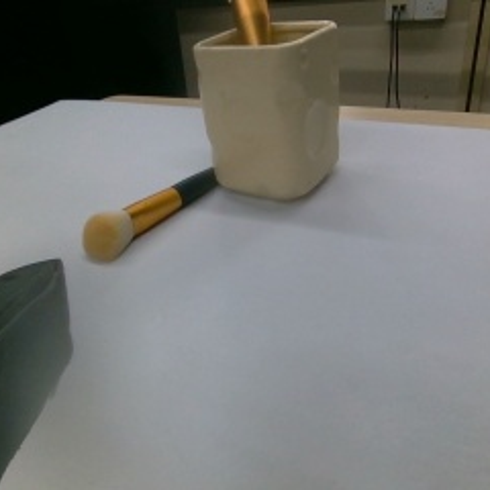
If a box is put right beside the copper ferrule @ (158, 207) on its right-hand side in the picture, is it horizontally closer to the cream square cup than the copper ferrule is?
(A) no (B) yes
(B) yes
Reading the picture like a line of English text, which of the copper ferrule or the cream square cup would you reach last?
(A) the copper ferrule (B) the cream square cup
(B) the cream square cup
If the photo is revealed on screen with an upward wipe, which of the cream square cup or the copper ferrule shows up first?
(A) the cream square cup (B) the copper ferrule
(B) the copper ferrule
If you slide a card upward over the picture from the bottom, which of the copper ferrule or the cream square cup disappears later?
(A) the copper ferrule (B) the cream square cup
(B) the cream square cup
